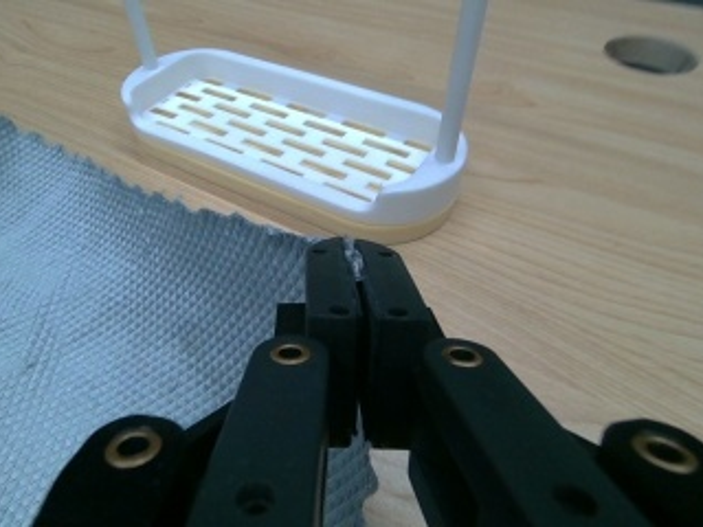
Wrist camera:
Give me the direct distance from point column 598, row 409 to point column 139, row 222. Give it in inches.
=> 6.4 inches
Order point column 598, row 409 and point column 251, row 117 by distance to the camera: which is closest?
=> point column 598, row 409
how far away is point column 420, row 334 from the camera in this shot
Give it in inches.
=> 3.1 inches
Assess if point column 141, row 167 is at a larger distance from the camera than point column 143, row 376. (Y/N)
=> Y
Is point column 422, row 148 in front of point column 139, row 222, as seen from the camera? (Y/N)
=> N
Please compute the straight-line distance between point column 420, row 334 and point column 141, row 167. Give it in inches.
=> 7.4 inches
